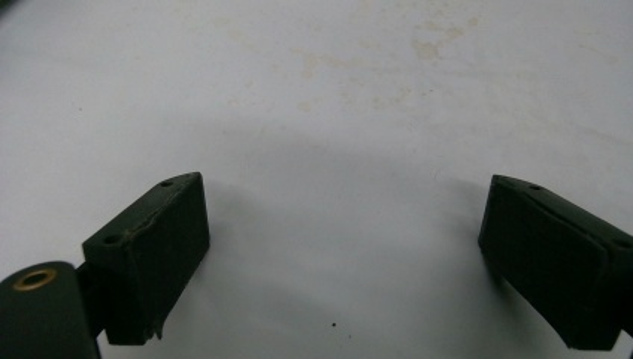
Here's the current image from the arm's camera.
[INFO] pixel (x=96, y=195) distance from viewpoint: 4.2 inches
[INFO] distance from pixel (x=102, y=271) to pixel (x=214, y=277): 1.8 inches
[INFO] pixel (x=524, y=198) distance from lens: 3.0 inches
[INFO] nearer to lens (pixel (x=102, y=271) / pixel (x=587, y=160)): Pixel (x=102, y=271)
